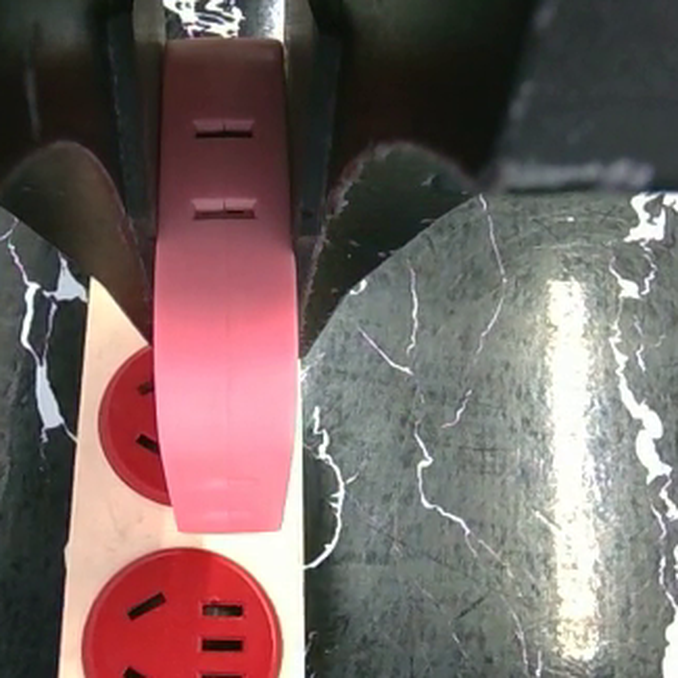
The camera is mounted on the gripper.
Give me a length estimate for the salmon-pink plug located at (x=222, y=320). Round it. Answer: Best guess, 0.07 m.
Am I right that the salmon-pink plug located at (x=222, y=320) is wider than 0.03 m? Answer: No
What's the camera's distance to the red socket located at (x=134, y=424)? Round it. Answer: About 0.16 m.
